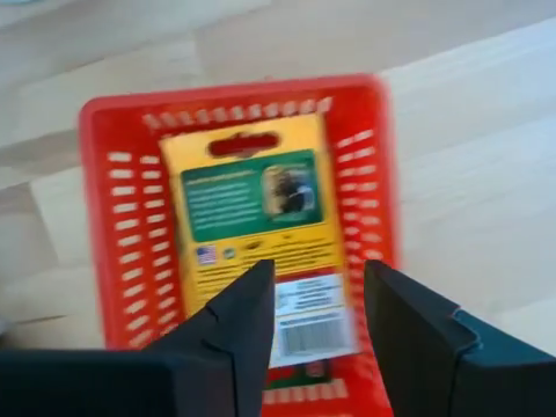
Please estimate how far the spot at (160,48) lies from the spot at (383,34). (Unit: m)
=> 0.114 m
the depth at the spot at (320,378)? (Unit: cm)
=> 18.2 cm
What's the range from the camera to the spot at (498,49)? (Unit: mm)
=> 188 mm
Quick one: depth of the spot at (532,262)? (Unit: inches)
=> 7.6 in
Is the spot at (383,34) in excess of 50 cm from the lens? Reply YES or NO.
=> NO
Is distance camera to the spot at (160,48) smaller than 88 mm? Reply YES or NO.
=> NO
